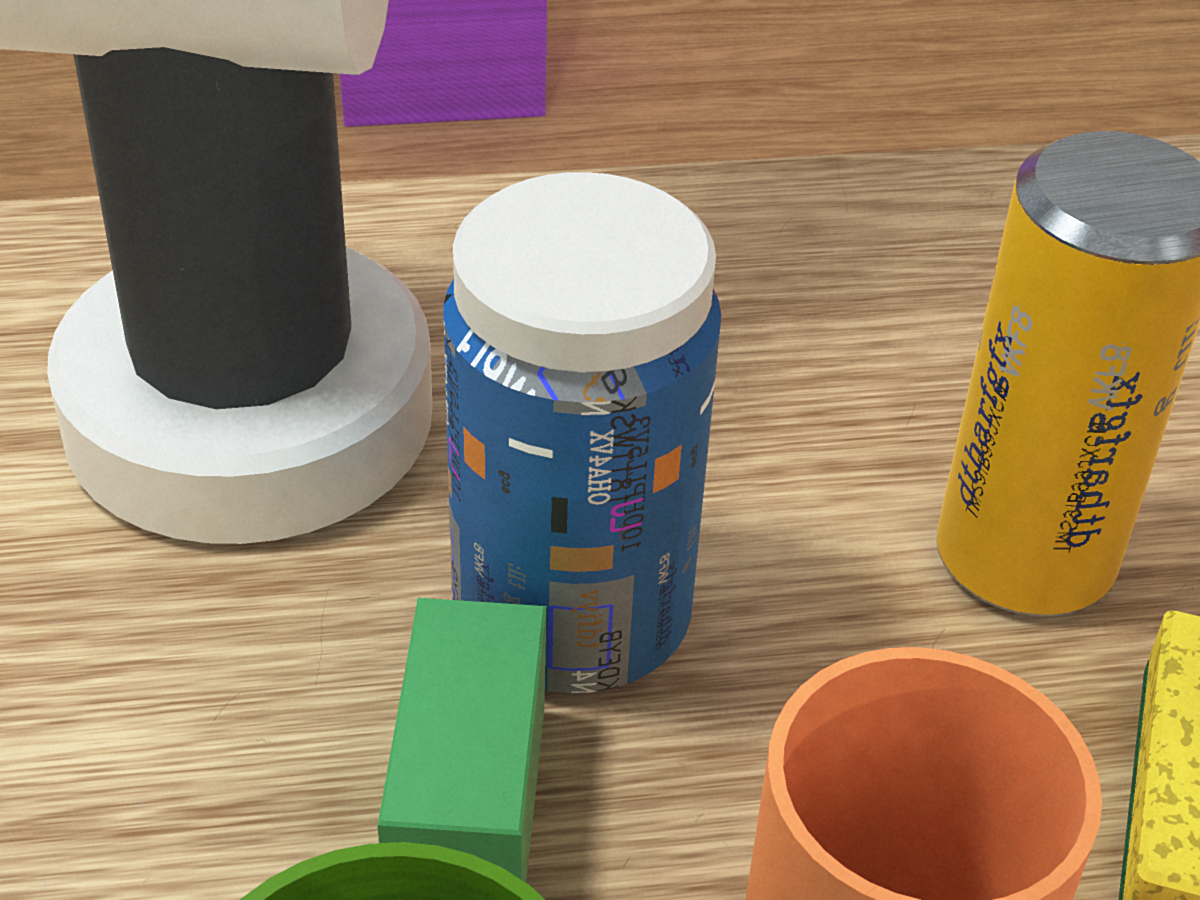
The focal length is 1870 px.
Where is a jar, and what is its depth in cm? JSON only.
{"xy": [581, 416], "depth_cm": 43.3}
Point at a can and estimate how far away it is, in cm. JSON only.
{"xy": [1074, 371], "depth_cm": 46.9}
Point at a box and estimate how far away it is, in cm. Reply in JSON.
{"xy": [469, 731], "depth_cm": 44.4}
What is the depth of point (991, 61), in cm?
209.8
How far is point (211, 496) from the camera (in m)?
0.527
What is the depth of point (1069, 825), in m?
0.382
